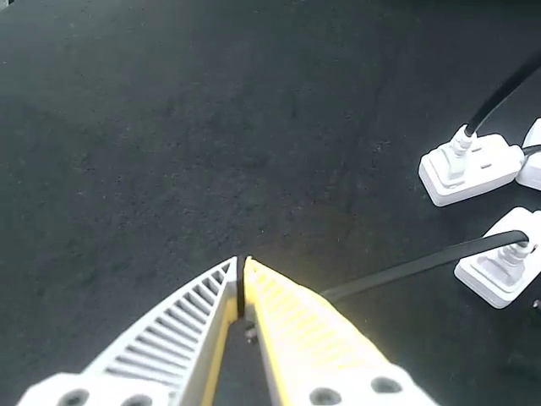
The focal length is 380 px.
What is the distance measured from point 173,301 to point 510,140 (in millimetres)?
255

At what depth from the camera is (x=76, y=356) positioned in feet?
0.653

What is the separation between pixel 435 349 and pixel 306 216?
0.317ft

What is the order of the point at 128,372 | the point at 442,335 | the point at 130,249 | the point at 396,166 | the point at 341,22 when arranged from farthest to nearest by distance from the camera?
the point at 341,22, the point at 396,166, the point at 130,249, the point at 442,335, the point at 128,372

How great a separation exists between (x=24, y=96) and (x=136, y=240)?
0.172 metres

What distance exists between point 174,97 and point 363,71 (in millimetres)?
148

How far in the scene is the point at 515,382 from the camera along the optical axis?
0.182 metres

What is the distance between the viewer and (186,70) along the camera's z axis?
1.023 feet

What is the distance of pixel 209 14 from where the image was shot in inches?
13.83

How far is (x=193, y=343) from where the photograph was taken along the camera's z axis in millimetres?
87

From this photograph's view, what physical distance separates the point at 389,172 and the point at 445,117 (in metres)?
0.065

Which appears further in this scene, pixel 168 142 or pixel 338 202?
pixel 168 142

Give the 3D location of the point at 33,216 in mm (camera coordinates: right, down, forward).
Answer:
(-145, 11, 246)

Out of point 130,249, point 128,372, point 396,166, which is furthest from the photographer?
point 396,166

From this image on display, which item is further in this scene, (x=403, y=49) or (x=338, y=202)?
(x=403, y=49)

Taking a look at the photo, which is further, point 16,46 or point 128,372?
point 16,46

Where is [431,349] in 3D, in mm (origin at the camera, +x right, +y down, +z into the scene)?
(84, 75, 192)

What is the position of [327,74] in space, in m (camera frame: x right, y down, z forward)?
(0.052, -0.096, 0.300)

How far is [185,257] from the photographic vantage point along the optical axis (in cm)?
22.5

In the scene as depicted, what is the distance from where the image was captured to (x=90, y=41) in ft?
1.116

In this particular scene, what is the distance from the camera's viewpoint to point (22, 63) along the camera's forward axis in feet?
1.078

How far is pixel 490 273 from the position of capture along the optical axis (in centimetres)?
18.9

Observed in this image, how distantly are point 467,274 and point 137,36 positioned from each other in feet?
1.031
